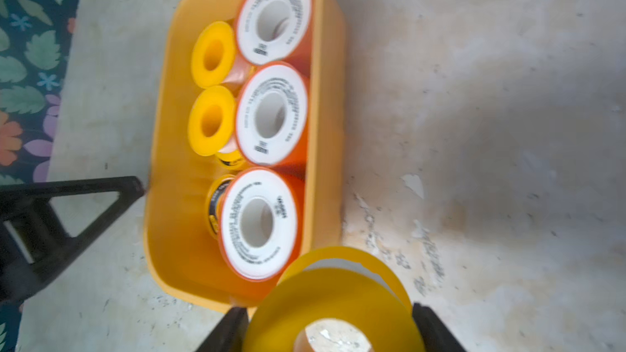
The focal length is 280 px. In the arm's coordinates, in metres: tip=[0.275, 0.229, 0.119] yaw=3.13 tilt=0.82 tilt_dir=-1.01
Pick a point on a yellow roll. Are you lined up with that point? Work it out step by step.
Yellow roll: at (332, 284)
Spot straight below the gripper: (320, 323)
Offset right in the picture ≈ 0.013 m
Offset up in the picture ≈ 0.015 m
Picture right, in the arm's axes = (cos(yaw), sin(yaw)) = (cos(3.13), sin(3.13)) = (-1.000, 0.012)
Picture up, in the arm's axes = (-sin(yaw), cos(yaw)) = (-0.012, -1.000)
Move = offset right · picture right + offset up · picture up = 0.013 · (-1.000, 0.012) + 0.015 · (-0.012, -1.000) = (-0.013, -0.015) m
New position = tip + move = (0.275, 0.229) + (-0.013, -0.015) = (0.262, 0.214) m
Length of the move = √((-0.013)² + (-0.015)²) = 0.01985 m
Lined up (within 0.02 m)? 0.01985 < 0.02, so yes
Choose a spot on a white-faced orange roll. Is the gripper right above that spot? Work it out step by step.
White-faced orange roll: at (274, 18)
Spot straight below the gripper: (320, 323)
Offset right in the picture ≈ -0.079 m
Offset up in the picture ≈ 0.178 m
Picture right, in the arm's axes = (cos(yaw), sin(yaw)) = (cos(3.13), sin(3.13)) = (-1.000, 0.012)
Picture up, in the arm's axes = (-sin(yaw), cos(yaw)) = (-0.012, -1.000)
Move = offset right · picture right + offset up · picture up = -0.079 · (-1.000, 0.012) + 0.178 · (-0.012, -1.000) = (0.077, -0.179) m
New position = tip + move = (0.275, 0.229) + (0.077, -0.179) = (0.352, 0.050) m
Length of the move = √(0.077² + (-0.179)²) = 0.195 m
Lined up (within 0.02 m)? 0.195 ≥ 0.02, so no
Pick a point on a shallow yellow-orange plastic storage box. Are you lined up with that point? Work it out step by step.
Shallow yellow-orange plastic storage box: at (188, 268)
Spot straight below the gripper: (320, 323)
Offset right in the picture ≈ -0.154 m
Offset up in the picture ≈ -0.004 m
Picture right, in the arm's axes = (cos(yaw), sin(yaw)) = (cos(3.13), sin(3.13)) = (-1.000, 0.012)
Picture up, in the arm's axes = (-sin(yaw), cos(yaw)) = (-0.012, -1.000)
Move = offset right · picture right + offset up · picture up = -0.154 · (-1.000, 0.012) + (-0.004) · (-0.012, -1.000) = (0.154, 0.002) m
New position = tip + move = (0.275, 0.229) + (0.154, 0.002) = (0.429, 0.231) m
Length of the move = √(0.154² + 0.002²) = 0.154 m
Lined up (within 0.02 m)? 0.154 ≥ 0.02, so no
